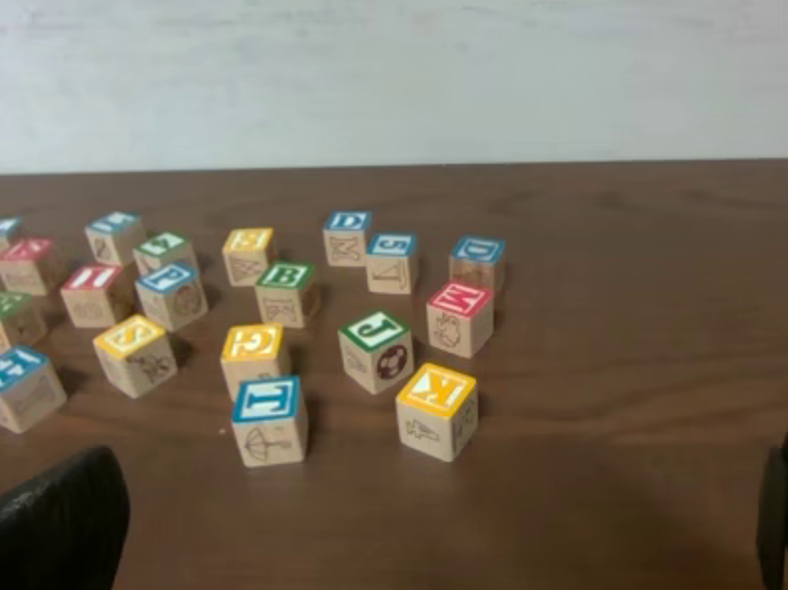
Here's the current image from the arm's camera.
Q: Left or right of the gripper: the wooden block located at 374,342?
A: left
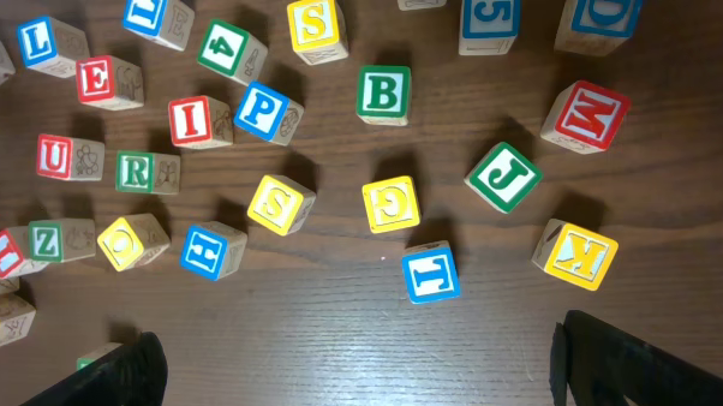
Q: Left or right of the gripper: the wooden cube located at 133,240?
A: left
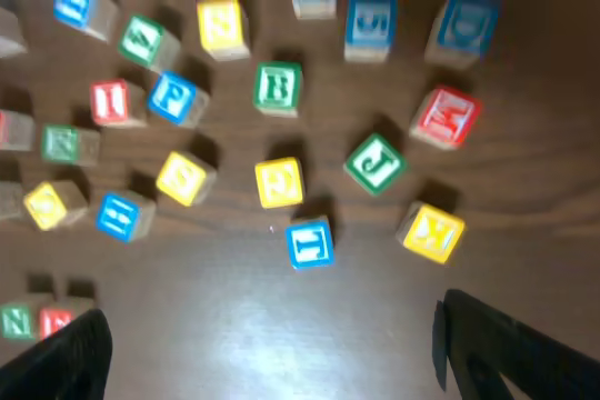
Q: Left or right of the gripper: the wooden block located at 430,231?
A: right
